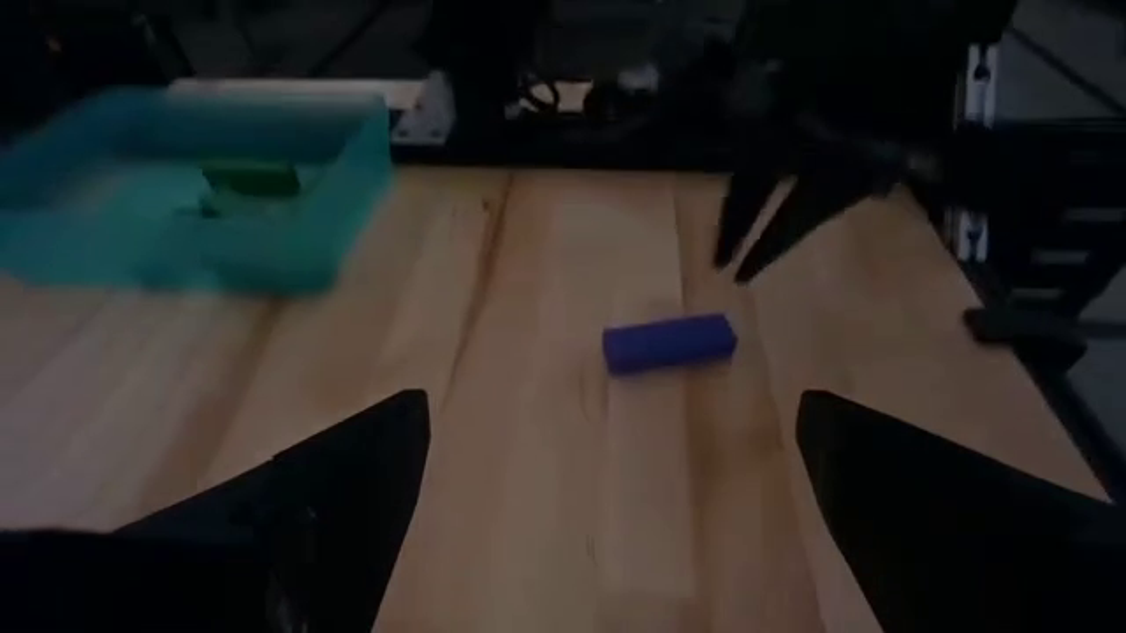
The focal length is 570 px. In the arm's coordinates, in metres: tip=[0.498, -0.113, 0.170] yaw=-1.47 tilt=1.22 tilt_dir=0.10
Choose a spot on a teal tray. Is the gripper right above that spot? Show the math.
Teal tray: at (106, 247)
Spot straight below the gripper: below the image
Error right in the image ≈ -0.318 m
Error up in the image ≈ 0.246 m
Image right, in the arm's axes = (cos(yaw), sin(yaw)) = (cos(-1.47), sin(-1.47)) = (0.101, -0.995)
Image up, in the arm's axes = (-sin(yaw), cos(yaw)) = (0.995, 0.101)
Move = error right × image right + error up × image up = -0.318 × (0.101, -0.995) + 0.246 × (0.995, 0.101) = (0.213, 0.341) m
Target = tip + move = (0.498, -0.113) + (0.213, 0.341) = (0.711, 0.228) m
Length of the move = √(0.213² + 0.341²) = 0.402 m
Lined up (within 0.02 m)? 0.402 ≥ 0.02, so no
